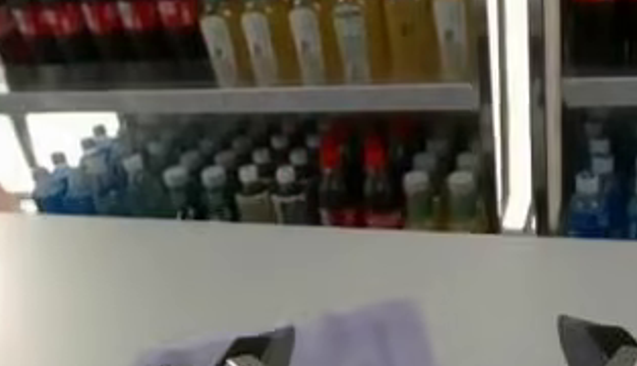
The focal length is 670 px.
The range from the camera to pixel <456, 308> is 0.35 m.
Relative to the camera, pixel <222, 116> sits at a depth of 1.35 m.
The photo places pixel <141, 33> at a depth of 1.09 m.
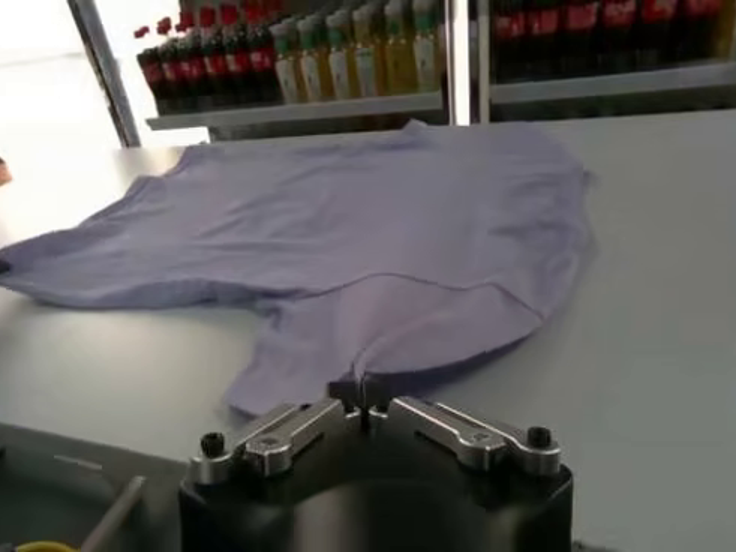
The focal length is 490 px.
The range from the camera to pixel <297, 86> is 1.29 m.
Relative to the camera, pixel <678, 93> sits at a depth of 1.24 m.
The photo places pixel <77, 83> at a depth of 2.16 m.
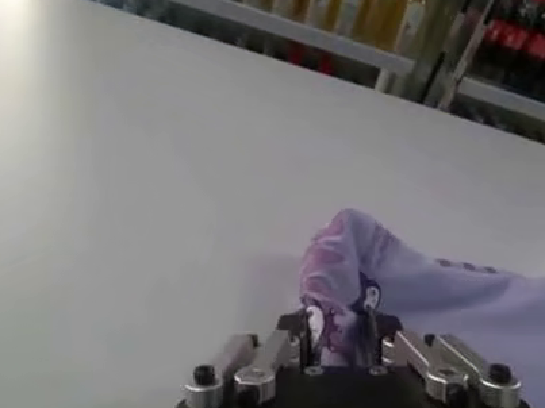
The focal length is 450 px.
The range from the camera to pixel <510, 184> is 0.45 m.
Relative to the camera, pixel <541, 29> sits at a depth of 1.01 m.
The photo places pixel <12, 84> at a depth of 0.35 m.
